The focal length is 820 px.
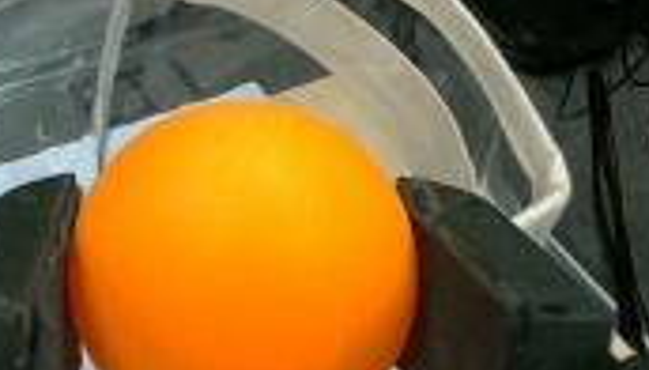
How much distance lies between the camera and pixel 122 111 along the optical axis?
39.4 centimetres

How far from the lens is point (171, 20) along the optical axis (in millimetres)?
326

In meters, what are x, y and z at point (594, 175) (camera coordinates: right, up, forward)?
(0.454, 0.016, 1.527)

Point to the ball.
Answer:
(239, 269)

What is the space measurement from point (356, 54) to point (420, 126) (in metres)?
0.036

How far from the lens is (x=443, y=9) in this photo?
0.262m

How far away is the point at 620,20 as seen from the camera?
167.9 centimetres

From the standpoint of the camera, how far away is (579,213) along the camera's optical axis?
1465 millimetres

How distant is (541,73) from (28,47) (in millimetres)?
1448

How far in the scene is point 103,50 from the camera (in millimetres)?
337

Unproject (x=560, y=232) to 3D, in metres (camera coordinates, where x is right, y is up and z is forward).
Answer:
(0.373, -0.077, 1.427)

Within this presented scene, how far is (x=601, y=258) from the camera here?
4.640 ft

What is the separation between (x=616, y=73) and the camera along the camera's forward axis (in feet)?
5.655
